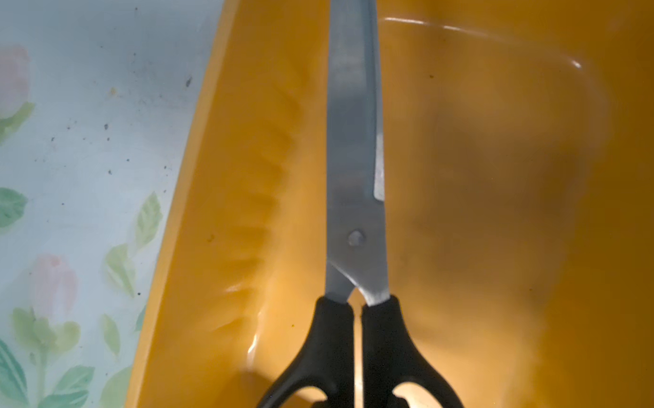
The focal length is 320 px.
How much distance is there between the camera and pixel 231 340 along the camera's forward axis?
0.544 feet

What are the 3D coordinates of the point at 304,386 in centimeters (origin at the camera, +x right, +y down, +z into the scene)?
(-0.5, 4.3, 7.8)

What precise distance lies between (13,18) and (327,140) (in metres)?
0.271

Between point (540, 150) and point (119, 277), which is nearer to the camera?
point (540, 150)

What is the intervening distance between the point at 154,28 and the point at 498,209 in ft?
0.714

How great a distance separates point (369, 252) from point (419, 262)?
0.254 feet

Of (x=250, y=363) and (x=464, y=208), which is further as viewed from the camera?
(x=250, y=363)

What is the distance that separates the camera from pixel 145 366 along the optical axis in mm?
121

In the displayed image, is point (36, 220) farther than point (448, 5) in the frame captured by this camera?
Yes

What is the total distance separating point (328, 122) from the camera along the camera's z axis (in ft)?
0.296

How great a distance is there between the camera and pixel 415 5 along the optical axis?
15.8cm

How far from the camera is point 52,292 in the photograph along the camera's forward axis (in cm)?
21.5

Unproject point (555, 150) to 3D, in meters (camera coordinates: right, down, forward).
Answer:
(0.105, -0.023, 0.142)

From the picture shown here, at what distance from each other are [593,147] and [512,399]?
0.115 metres

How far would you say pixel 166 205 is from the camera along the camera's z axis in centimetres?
19.7

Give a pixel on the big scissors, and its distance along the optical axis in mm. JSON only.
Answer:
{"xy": [357, 230], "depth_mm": 87}

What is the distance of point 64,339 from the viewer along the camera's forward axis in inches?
8.29

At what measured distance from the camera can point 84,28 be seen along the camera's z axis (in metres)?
0.220
